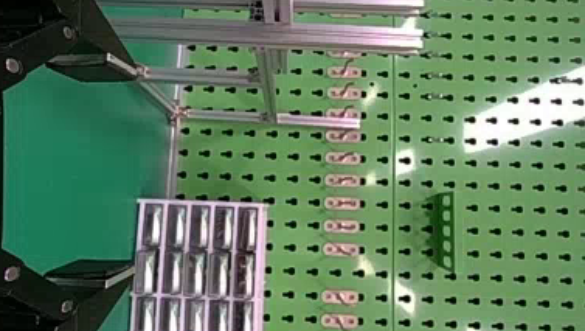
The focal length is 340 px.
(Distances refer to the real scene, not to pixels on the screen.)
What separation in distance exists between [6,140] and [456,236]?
0.728m

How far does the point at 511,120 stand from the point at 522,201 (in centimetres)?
18.4

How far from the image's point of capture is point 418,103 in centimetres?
77.3

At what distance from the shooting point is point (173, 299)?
0.567 m

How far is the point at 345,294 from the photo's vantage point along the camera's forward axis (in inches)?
28.24

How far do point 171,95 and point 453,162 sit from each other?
649 mm

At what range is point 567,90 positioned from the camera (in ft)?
2.567

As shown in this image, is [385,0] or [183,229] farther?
[183,229]

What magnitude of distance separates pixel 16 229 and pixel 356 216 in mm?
587

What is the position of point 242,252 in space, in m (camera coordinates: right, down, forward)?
(-0.086, 0.151, 0.575)

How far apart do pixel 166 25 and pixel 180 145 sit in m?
0.435

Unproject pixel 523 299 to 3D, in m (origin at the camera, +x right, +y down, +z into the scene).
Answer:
(0.500, 0.289, 0.724)

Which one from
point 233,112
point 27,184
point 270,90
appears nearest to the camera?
point 27,184

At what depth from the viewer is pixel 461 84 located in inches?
30.72

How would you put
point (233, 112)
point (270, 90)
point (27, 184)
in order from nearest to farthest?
1. point (27, 184)
2. point (270, 90)
3. point (233, 112)

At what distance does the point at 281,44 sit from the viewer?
357mm

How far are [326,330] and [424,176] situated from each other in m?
0.396

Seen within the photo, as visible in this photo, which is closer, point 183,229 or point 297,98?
point 183,229

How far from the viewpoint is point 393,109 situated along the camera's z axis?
77.0cm

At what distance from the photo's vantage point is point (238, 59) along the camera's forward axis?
77.9cm

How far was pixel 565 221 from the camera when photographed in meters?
0.744

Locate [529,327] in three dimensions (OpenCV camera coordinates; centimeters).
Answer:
(50.9, 34.7, 71.8)

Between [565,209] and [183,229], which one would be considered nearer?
[183,229]
